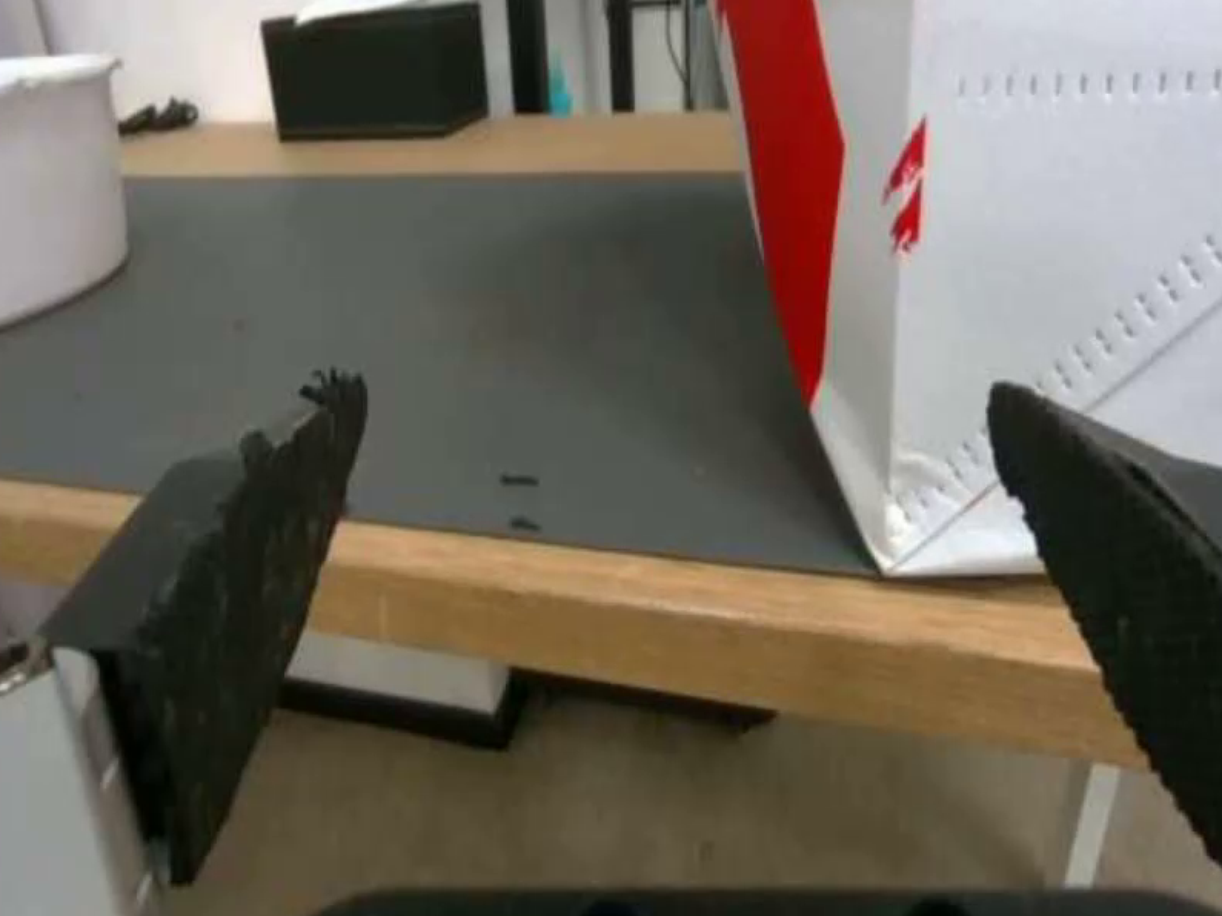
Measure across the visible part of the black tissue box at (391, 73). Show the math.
Actual span ≈ 22.9 cm
Opposite edges: (270, 84), (483, 66)
Span in the image = √((483 - 270)² + (84 - 66)²) = 214 px
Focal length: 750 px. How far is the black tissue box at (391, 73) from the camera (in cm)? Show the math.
Depth = focal length · actual span / span in the image = 750 · 22.9 / 214 = 80.3 cm
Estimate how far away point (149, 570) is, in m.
0.082
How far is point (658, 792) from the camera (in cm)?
114.6
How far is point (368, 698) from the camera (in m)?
1.261
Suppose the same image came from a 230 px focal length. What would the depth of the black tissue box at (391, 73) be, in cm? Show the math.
Depth = focal length · actual span / span in the image = 230 · 22.9 / 214 = 24.6 cm
